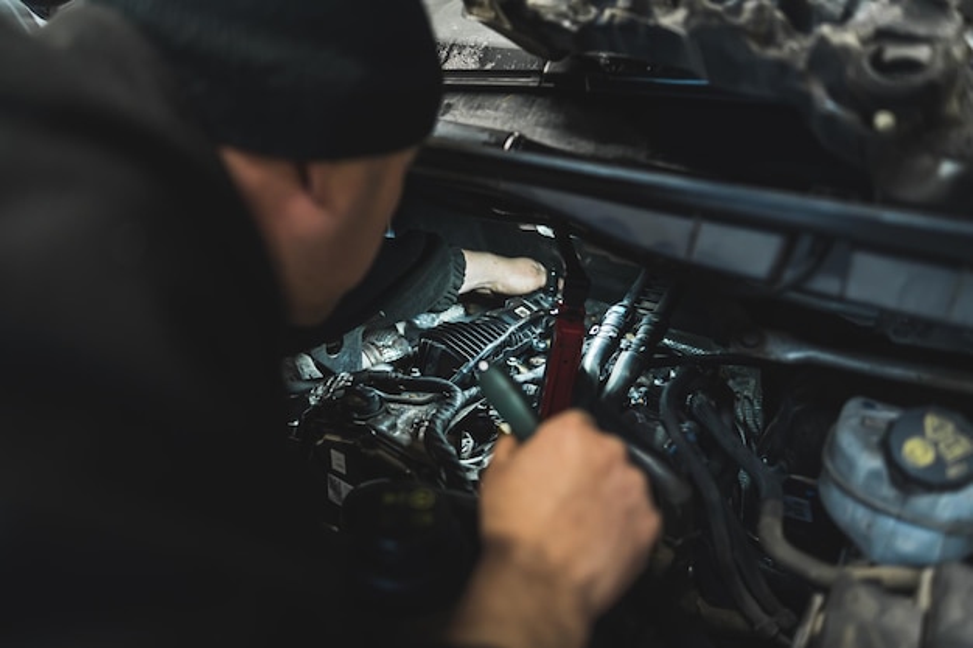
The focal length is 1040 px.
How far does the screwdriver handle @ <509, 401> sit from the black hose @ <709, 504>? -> About 21.4 centimeters, straight-line.
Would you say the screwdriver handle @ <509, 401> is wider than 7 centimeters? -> Nope
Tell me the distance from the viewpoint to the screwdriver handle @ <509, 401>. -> 86.3 centimeters, roughly.
